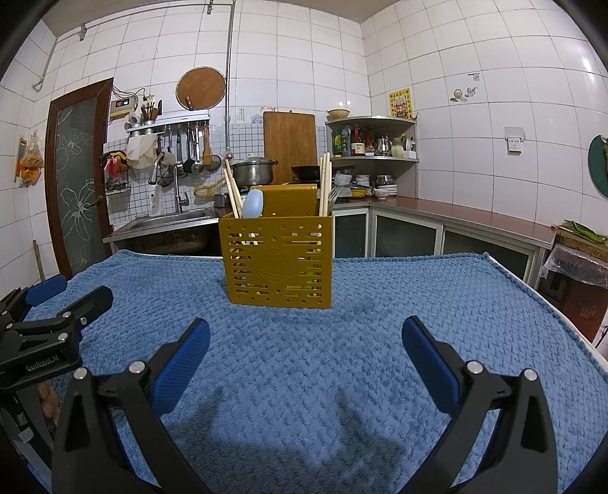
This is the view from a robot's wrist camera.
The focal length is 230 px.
How far back from the lens is point (172, 234)? (in meters) Roughly is fine. Answer in a sentence.

The depth is 1.05 metres.

How far back from the lens is point (167, 149)? (in meters) Roughly is fine. Answer in a sentence.

The depth is 1.28 metres.

How far back from the lens is point (457, 220)? (in meters) Roughly is fine. Answer in a sentence.

The depth is 0.88 metres.

How far back from the lens is point (201, 398)? (in meters) Roughly is fine. Answer in a sentence.

The depth is 0.17 metres.

How far back from the lens is point (377, 71)? (in meters) Roughly is fine. Answer in a sentence.

The depth is 1.66 metres.

